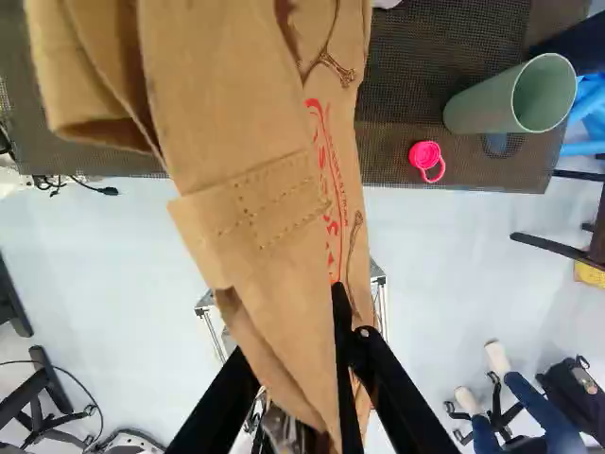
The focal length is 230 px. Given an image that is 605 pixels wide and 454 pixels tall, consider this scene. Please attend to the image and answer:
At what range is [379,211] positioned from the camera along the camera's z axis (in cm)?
115.5

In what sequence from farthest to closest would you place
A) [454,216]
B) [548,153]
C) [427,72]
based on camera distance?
[454,216] > [548,153] > [427,72]

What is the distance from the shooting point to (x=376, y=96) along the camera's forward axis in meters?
0.413

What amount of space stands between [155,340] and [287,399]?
1.672m

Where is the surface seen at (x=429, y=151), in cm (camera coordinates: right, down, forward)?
(22.4, -16.2, 42.8)

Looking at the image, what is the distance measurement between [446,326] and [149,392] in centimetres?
199.9

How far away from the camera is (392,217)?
1.169 m

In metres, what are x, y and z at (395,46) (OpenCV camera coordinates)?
(0.146, -0.332, 0.388)

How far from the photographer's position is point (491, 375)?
5.126ft

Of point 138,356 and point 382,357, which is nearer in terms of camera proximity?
point 382,357

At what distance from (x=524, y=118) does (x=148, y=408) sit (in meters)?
2.319

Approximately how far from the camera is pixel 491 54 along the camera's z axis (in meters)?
0.396

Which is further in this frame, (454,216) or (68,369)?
(68,369)

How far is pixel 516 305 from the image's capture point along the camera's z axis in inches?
54.77

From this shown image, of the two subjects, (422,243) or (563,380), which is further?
(563,380)

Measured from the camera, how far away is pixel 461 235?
122.1 cm

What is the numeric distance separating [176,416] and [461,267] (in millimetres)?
2140

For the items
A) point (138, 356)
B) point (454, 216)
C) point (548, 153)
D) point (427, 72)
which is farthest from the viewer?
point (138, 356)

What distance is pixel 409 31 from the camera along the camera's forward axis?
381 mm

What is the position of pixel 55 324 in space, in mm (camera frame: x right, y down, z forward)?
(-1531, 524, 1286)

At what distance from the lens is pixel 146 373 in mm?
1431

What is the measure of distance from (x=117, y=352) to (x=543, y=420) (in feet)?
8.022

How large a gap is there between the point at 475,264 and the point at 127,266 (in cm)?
192.5
